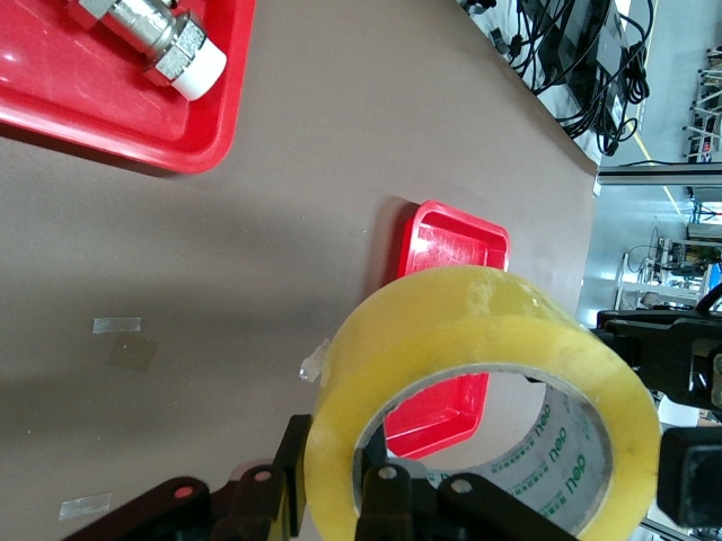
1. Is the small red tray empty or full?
It looks empty
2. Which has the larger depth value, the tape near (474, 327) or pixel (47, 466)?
pixel (47, 466)
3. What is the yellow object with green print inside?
A roll of packing tape
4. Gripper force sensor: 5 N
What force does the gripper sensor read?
The gripper force sensor reads 5 N.
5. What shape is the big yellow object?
A ring
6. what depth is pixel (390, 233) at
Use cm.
52.2 cm
